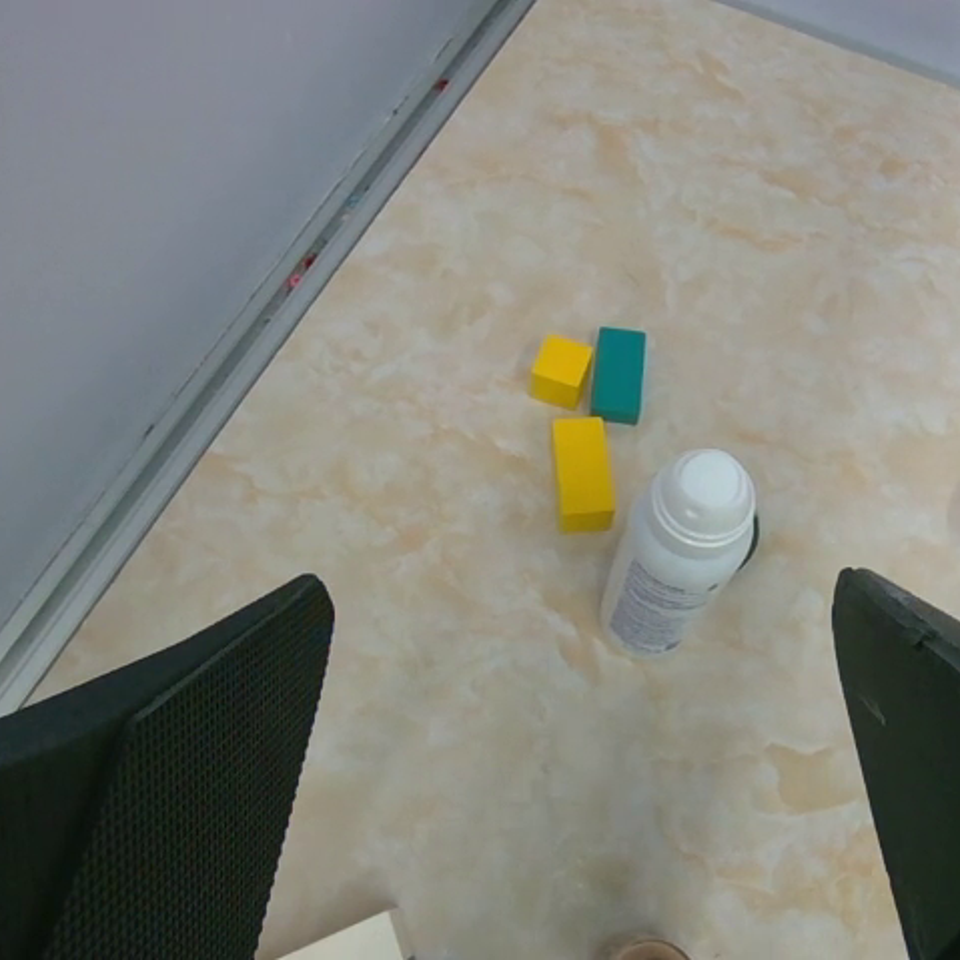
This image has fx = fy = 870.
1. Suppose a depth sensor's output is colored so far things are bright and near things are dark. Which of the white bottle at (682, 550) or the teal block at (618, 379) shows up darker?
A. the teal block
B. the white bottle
B. the white bottle
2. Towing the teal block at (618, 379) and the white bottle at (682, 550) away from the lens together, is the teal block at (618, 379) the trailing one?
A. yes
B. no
B. no
